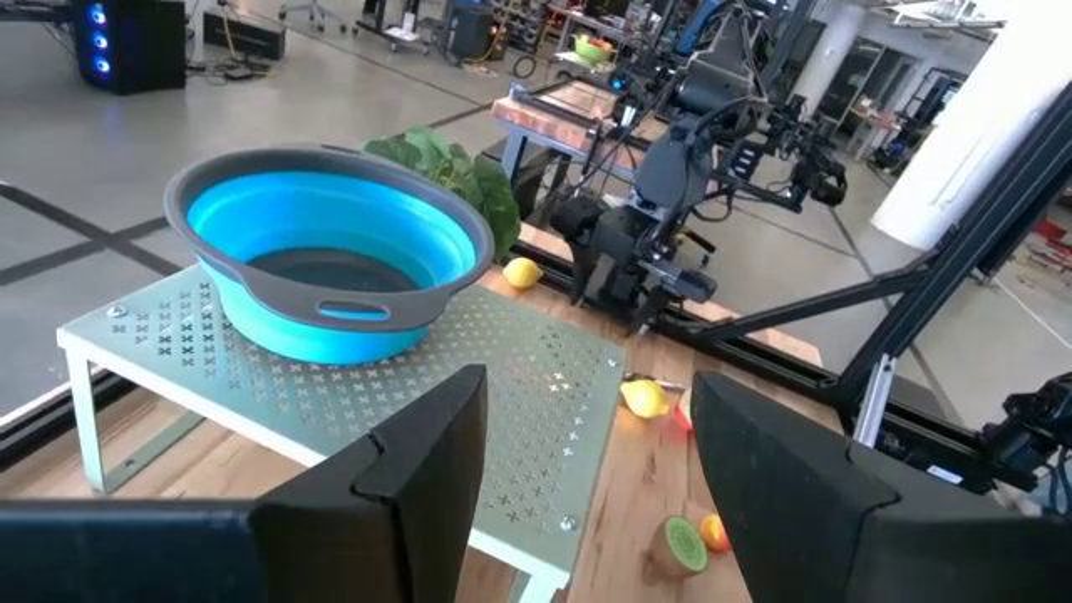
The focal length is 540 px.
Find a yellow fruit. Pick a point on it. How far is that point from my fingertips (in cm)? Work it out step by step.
Where the fingertips would meet: at (589, 401), depth ≈ 11.0 cm
Yellow fruit: at (642, 392), depth ≈ 63.1 cm
Forward = object depth - fingertip depth = 63.1 - 11.0 = 52.1 cm
Right of the fingertips ≈ 10.9 cm
Down from the fingertips ≈ 8.2 cm
Total distance = √(forward² + right² + down²) = √(52.1² + 10.9² + 8.2²) = 53.9 cm
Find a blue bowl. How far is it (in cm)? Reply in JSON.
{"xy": [340, 248], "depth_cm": 43.2}
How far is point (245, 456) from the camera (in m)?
0.45
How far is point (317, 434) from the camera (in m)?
0.30
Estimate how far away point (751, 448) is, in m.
0.08
